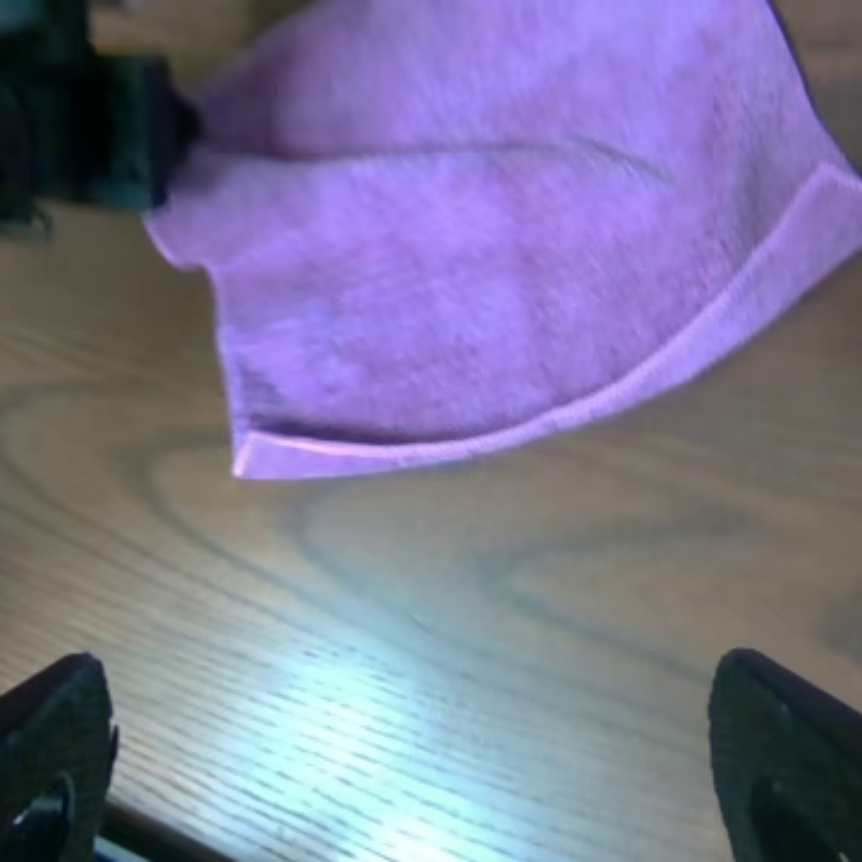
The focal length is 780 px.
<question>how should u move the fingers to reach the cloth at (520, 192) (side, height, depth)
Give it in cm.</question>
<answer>5.3cm right, then 2.2cm up, then 29.4cm forward</answer>
